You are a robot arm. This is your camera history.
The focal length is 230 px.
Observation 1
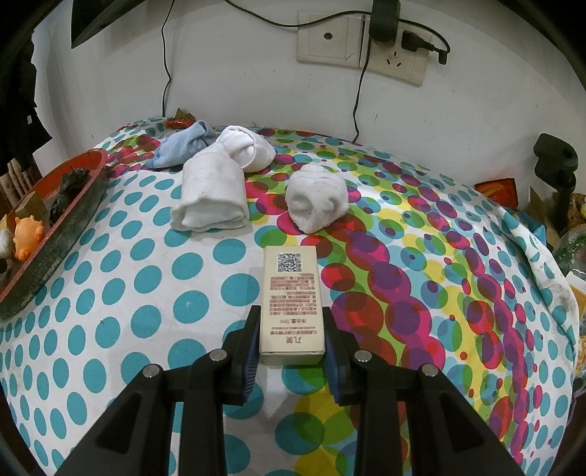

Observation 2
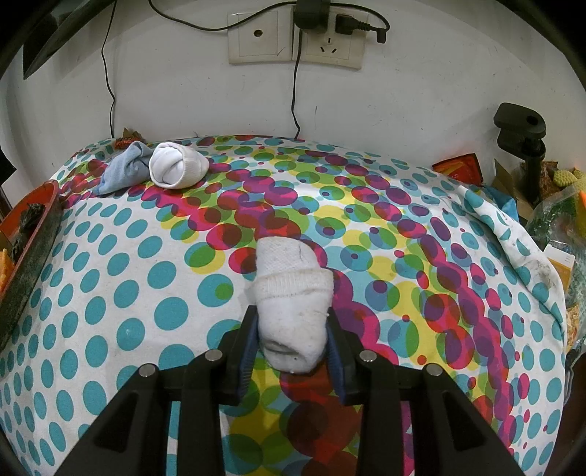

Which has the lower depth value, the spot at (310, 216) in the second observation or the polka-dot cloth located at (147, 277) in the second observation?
the polka-dot cloth located at (147, 277) in the second observation
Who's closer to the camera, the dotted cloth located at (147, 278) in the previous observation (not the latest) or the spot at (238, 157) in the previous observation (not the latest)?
the dotted cloth located at (147, 278) in the previous observation (not the latest)
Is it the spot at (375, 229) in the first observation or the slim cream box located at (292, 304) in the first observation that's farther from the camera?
the spot at (375, 229) in the first observation
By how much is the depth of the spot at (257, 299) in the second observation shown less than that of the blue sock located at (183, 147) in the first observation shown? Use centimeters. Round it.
11 centimeters
